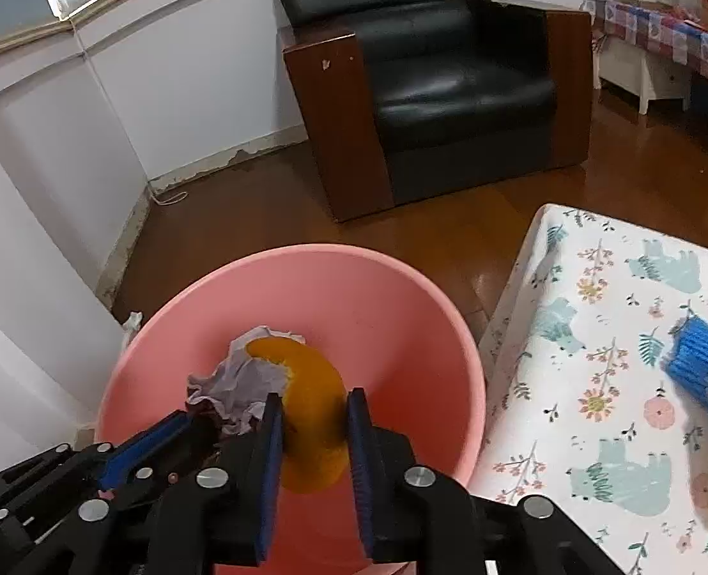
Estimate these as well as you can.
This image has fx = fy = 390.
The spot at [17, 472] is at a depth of 4.7 in.
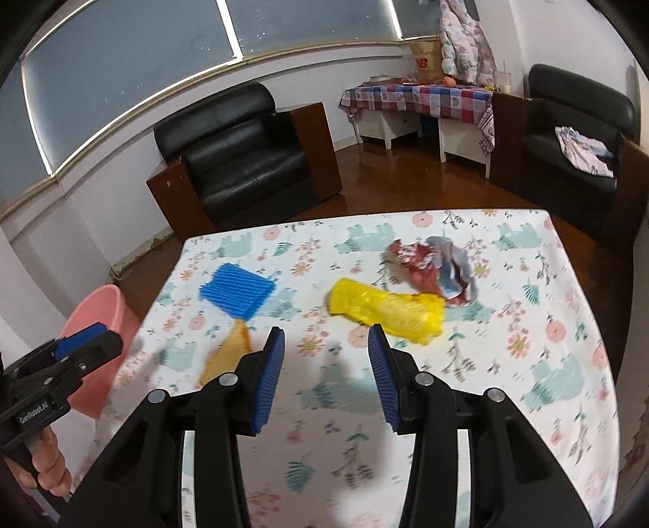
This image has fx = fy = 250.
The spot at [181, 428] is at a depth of 2.4 in.
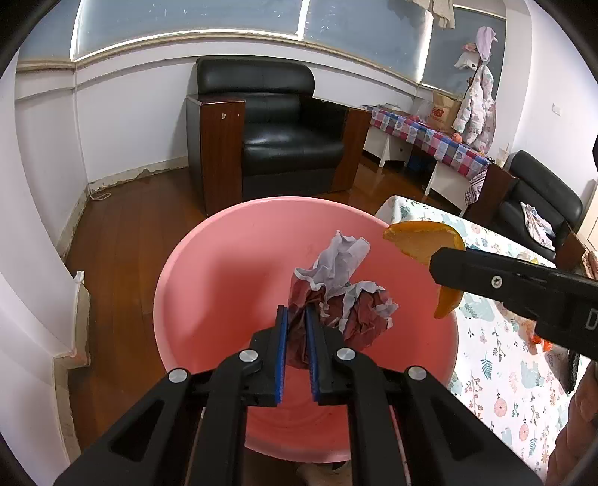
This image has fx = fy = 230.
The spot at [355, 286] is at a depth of 5.1 in.
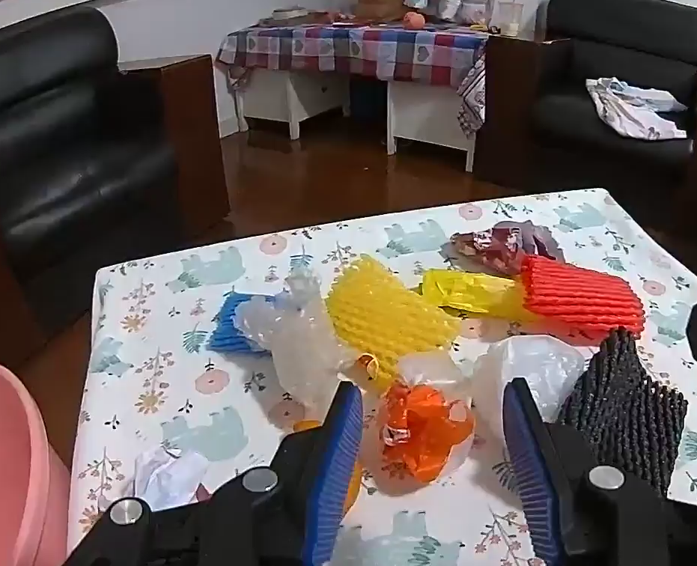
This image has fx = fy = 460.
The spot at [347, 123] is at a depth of 89.6 in.
